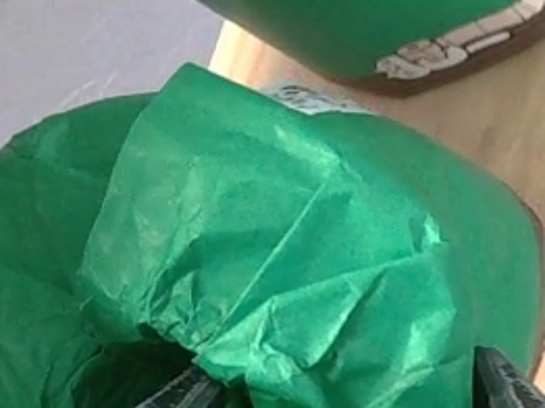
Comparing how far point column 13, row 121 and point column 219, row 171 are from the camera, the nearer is point column 219, row 171.
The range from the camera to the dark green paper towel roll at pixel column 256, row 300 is 12.2 cm.
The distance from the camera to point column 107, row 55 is 47.1 cm.
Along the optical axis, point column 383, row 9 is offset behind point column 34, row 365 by 7.0 cm.
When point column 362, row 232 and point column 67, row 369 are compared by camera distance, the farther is point column 67, row 369.
